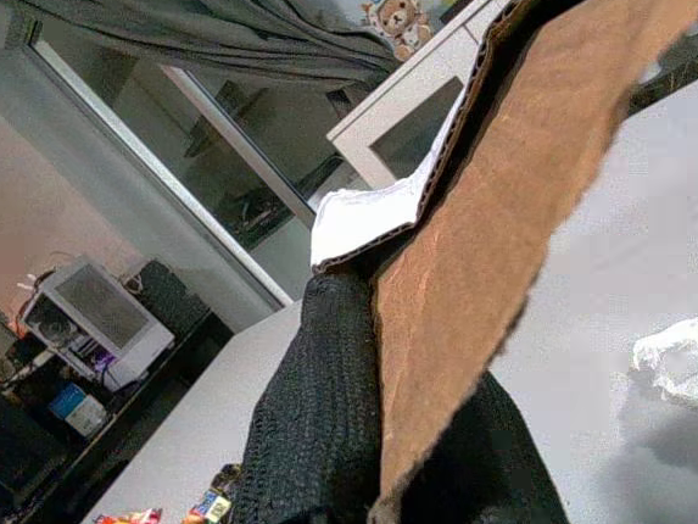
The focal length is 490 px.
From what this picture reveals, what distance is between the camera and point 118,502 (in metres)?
0.724

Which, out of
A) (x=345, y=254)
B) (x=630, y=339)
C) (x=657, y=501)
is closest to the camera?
(x=345, y=254)

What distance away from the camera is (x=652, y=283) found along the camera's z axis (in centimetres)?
29.9

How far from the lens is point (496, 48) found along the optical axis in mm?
69

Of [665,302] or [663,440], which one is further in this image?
[665,302]

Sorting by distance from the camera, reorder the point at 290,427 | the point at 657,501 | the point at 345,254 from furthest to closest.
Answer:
the point at 657,501 → the point at 345,254 → the point at 290,427

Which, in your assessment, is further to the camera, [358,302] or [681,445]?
[681,445]

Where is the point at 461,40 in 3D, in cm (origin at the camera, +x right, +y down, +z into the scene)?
(20.0, -39.6, 87.5)

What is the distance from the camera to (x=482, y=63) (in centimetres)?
6.9

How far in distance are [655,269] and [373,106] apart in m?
0.787

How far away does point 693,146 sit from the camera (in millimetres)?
382

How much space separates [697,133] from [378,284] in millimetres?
421

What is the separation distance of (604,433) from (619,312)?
86mm

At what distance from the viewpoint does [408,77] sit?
0.948m

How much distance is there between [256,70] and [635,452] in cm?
139.2

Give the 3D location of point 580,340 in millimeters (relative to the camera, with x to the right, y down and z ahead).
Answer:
(141, 48, 305)

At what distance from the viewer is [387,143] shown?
1.058 m

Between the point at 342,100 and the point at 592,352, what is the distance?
4.151 ft

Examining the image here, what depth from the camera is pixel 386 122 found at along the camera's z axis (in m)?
1.011

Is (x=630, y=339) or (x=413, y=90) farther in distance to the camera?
(x=413, y=90)

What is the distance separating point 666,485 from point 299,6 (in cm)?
129.5

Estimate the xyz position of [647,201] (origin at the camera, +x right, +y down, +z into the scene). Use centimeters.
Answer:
(22.0, -4.5, 36.7)

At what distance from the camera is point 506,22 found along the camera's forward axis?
6.6 cm
